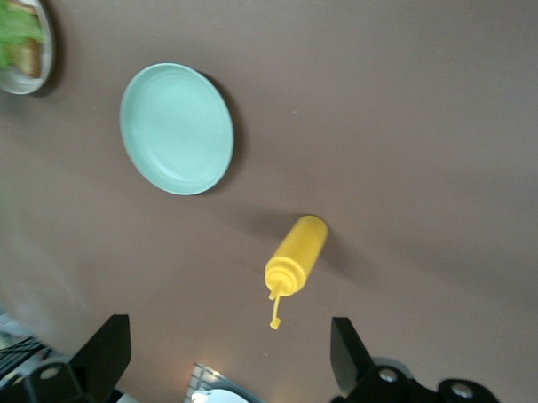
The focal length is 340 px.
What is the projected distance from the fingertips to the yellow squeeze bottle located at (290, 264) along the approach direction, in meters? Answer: 0.213 m
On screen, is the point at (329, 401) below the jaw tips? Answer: Yes
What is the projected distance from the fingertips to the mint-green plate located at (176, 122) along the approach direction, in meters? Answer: 0.389 m
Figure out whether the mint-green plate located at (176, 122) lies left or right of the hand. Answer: Left
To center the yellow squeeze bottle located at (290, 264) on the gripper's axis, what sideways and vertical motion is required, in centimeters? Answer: Right: 5.1 cm, down: 3.8 cm
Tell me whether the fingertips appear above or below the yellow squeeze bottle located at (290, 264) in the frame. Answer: Below
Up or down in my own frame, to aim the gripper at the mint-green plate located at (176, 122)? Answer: Up
